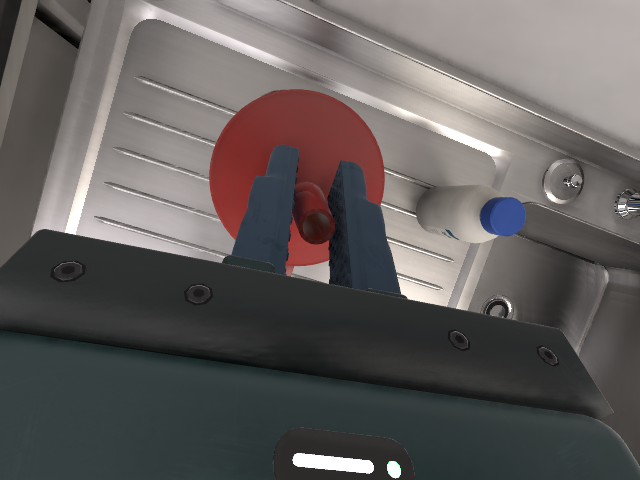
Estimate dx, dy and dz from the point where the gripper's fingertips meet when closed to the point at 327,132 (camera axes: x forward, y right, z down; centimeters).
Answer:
(3.8, 0.7, -3.0)

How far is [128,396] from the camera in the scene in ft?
0.143

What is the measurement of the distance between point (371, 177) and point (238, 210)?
83 mm

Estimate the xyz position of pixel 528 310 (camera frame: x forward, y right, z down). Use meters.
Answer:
(0.857, 0.525, 0.178)

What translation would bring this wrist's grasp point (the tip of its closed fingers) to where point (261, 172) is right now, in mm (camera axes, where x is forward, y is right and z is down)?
(26, -28, -6)

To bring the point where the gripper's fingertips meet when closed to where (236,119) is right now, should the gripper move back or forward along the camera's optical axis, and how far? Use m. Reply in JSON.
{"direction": "forward", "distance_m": 0.056}

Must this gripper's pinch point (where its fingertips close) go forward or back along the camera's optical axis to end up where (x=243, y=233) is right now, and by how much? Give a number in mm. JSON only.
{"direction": "back", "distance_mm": 57}

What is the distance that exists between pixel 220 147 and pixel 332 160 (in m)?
0.076

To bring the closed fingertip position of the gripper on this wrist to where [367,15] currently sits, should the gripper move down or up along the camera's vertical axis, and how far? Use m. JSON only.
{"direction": "up", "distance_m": 0.210}

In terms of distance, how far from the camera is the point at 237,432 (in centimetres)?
4.4

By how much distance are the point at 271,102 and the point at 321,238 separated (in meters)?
0.124

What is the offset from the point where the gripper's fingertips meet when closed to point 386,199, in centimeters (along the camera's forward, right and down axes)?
(32.9, 9.6, -2.8)

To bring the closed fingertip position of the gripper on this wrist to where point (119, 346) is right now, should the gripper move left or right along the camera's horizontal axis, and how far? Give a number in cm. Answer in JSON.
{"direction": "left", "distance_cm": 2.7}

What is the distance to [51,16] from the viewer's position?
73.1cm

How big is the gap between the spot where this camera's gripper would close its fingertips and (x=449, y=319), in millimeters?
96

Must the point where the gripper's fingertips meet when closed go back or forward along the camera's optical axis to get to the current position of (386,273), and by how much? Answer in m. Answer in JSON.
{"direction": "back", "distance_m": 0.054}

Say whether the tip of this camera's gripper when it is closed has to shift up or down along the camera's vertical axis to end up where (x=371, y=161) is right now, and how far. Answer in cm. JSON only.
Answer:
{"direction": "up", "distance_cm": 1.9}

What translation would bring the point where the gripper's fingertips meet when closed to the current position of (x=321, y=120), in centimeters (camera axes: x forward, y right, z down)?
(4.3, 0.3, -3.8)

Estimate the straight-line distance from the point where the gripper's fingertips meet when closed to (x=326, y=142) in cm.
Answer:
4.0

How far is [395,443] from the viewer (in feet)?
0.157
